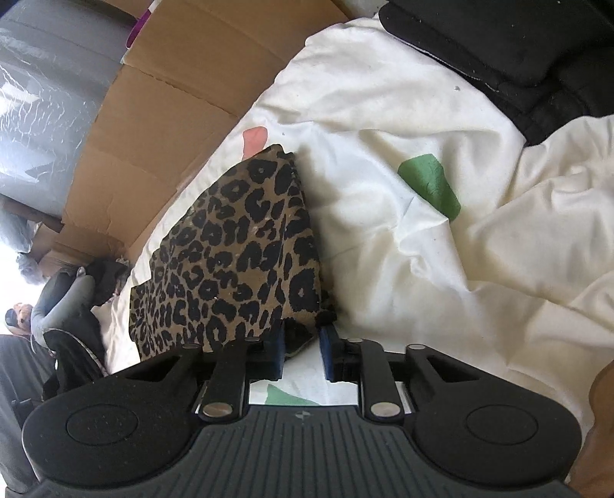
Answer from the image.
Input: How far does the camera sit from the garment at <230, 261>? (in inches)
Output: 8.9 in
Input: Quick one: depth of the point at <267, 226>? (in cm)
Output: 21.2 cm
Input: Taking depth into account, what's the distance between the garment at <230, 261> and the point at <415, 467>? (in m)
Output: 0.209 m
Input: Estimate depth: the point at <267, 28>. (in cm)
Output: 25.5 cm
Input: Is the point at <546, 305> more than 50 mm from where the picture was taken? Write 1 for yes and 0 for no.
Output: 1
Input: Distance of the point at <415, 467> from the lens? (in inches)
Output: 1.5 in
